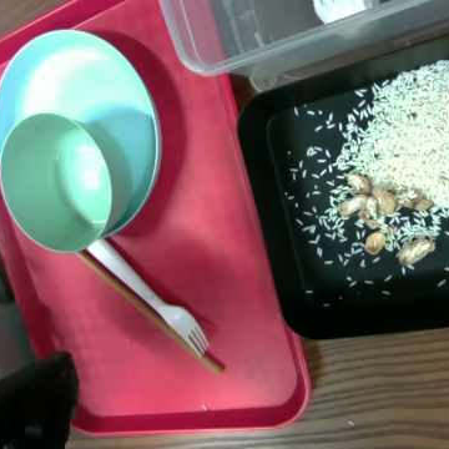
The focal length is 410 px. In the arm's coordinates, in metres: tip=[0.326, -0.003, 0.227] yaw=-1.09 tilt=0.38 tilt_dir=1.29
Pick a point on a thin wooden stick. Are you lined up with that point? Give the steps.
Thin wooden stick: pixel (120, 287)
Where the gripper would land: (355, 218)
Offset right in the image ≈ -0.223 m
Offset up in the image ≈ -0.080 m
Image right, in the arm's axes = (cos(yaw), sin(yaw)) = (cos(-1.09), sin(-1.09)) = (0.462, -0.887)
Image up, in the arm's axes = (-sin(yaw), cos(yaw)) = (0.887, 0.462)
Move = offset right · image right + offset up · image up = -0.223 · (0.462, -0.887) + (-0.080) · (0.887, 0.462) = (-0.174, 0.161) m
Goal = tip + move = (0.326, -0.003) + (-0.174, 0.161) = (0.152, 0.158) m
Distance to move = √((-0.174)² + 0.161²) = 0.237 m
Lined up (within 0.02 m)? 0.237 ≥ 0.02, so no
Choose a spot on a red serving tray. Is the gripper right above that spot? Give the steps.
Red serving tray: pixel (190, 242)
Where the gripper would land: (355, 218)
Offset right in the image ≈ -0.146 m
Offset up in the image ≈ -0.030 m
Image right, in the arm's axes = (cos(yaw), sin(yaw)) = (cos(-1.09), sin(-1.09)) = (0.462, -0.887)
Image up, in the arm's axes = (-sin(yaw), cos(yaw)) = (0.887, 0.462)
Move = offset right · image right + offset up · image up = -0.146 · (0.462, -0.887) + (-0.030) · (0.887, 0.462) = (-0.094, 0.116) m
Goal = tip + move = (0.326, -0.003) + (-0.094, 0.116) = (0.232, 0.113) m
Distance to move = √((-0.094)² + 0.116²) = 0.149 m
Lined up (within 0.02 m)? 0.149 ≥ 0.02, so no
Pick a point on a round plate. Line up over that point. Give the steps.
Round plate: pixel (70, 79)
Where the gripper would land: (355, 218)
Offset right in the image ≈ -0.258 m
Offset up in the image ≈ 0.117 m
Image right, in the arm's axes = (cos(yaw), sin(yaw)) = (cos(-1.09), sin(-1.09)) = (0.462, -0.887)
Image up, in the arm's axes = (-sin(yaw), cos(yaw)) = (0.887, 0.462)
Move = offset right · image right + offset up · image up = -0.258 · (0.462, -0.887) + 0.117 · (0.887, 0.462) = (-0.015, 0.283) m
Goal = tip + move = (0.326, -0.003) + (-0.015, 0.283) = (0.311, 0.280) m
Distance to move = √((-0.015)² + 0.283²) = 0.283 m
Lined up before the move (within 0.02 m)? 0.283 ≥ 0.02, so no
